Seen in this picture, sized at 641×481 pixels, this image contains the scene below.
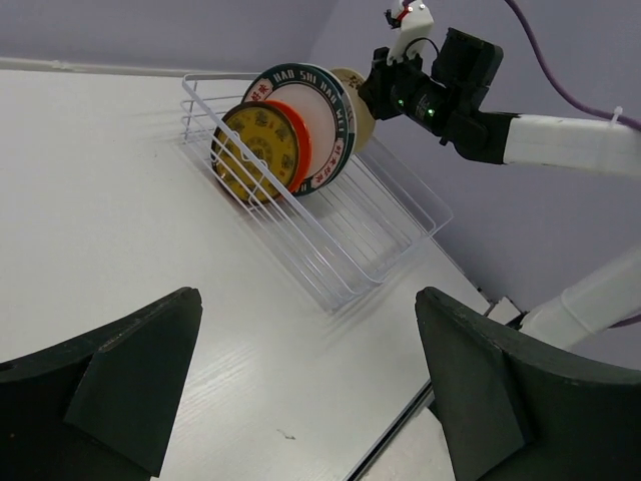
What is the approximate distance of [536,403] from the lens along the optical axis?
0.216ft

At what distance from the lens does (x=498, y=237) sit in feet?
2.67

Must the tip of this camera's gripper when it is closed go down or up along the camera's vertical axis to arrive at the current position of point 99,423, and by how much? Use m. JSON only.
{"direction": "down", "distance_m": 0.021}

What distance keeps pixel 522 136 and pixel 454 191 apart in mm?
402

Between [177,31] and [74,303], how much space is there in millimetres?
547

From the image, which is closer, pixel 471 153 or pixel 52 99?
pixel 471 153

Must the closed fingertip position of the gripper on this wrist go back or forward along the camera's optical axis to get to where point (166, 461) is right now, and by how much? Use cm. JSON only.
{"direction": "forward", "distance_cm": 20.6}

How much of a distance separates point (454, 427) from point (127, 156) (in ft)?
1.88

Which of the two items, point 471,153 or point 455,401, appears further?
point 471,153

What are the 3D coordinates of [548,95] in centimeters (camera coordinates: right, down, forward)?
(40.2, -26.9, 69.3)

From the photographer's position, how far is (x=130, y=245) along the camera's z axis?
0.47 meters

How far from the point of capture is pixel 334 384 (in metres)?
0.50

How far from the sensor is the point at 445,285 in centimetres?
75.5

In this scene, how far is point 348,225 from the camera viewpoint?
71.6cm

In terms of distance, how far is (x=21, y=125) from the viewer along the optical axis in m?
0.50

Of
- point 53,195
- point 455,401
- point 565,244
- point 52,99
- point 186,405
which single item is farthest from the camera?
point 565,244

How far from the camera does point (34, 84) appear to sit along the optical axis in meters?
0.55

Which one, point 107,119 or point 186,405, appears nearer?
point 186,405

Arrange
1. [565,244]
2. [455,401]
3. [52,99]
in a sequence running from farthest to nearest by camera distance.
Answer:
[565,244], [52,99], [455,401]

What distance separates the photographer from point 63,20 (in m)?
0.58

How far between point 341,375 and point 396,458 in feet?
0.39

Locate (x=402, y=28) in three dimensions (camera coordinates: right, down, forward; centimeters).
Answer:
(10.0, -27.7, 49.5)

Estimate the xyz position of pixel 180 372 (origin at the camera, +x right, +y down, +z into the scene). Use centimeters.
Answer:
(-4.6, 4.1, 12.6)

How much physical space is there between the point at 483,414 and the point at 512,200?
2.567 feet

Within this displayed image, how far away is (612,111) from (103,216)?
0.78 metres

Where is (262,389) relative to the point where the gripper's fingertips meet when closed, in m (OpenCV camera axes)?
(-0.063, 0.146, 0.295)

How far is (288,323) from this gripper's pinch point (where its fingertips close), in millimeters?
382
